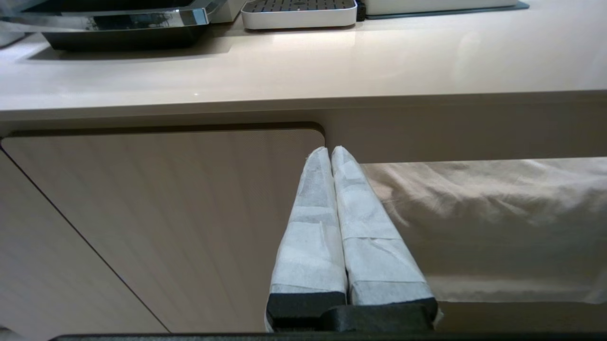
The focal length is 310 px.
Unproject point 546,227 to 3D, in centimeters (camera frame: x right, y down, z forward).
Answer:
(51.3, 11.2, 65.0)

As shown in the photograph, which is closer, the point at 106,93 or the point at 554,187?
the point at 106,93

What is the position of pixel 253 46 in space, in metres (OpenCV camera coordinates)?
(-0.077, -0.194, 0.461)

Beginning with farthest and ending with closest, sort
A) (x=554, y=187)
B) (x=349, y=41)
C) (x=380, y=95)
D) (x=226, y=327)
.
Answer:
(x=226, y=327) > (x=554, y=187) > (x=349, y=41) > (x=380, y=95)

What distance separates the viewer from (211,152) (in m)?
0.38

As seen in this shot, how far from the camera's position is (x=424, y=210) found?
0.66m

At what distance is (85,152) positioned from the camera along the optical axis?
38.4 cm

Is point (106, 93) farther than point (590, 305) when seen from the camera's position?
No

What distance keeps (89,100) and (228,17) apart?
0.924 feet

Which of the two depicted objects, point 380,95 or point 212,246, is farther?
point 212,246

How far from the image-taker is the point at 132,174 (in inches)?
16.06

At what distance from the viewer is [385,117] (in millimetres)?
356

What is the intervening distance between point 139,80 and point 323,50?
249 millimetres

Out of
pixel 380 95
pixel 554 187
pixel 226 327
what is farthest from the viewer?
pixel 226 327

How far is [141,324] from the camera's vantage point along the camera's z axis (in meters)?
0.77

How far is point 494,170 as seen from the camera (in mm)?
672

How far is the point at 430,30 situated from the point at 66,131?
0.54 m

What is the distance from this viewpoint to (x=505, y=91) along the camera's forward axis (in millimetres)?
334

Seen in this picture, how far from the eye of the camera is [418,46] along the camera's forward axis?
0.43 meters

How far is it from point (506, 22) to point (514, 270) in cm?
52.3

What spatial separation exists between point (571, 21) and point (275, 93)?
50.4 cm

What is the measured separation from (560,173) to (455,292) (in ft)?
1.14

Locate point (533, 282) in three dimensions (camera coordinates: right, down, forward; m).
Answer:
(0.509, 0.242, 0.678)
